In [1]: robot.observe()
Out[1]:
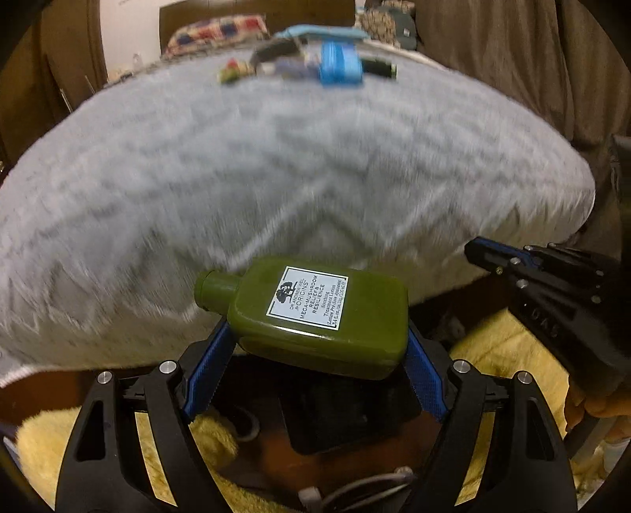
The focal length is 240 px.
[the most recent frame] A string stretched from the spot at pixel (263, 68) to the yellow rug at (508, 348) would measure 55cm.
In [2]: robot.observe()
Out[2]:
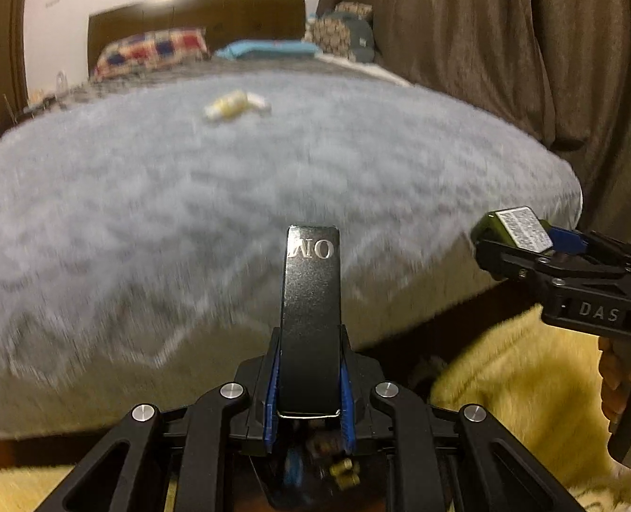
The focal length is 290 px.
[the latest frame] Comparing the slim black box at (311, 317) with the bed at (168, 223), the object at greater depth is the bed.
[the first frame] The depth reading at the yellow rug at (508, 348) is 27cm.
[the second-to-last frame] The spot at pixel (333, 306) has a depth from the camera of 10cm.
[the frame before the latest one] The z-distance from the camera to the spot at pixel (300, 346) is 9cm.
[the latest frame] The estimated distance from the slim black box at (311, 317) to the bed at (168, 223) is 14cm.
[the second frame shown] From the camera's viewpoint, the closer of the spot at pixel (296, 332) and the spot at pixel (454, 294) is the spot at pixel (296, 332).
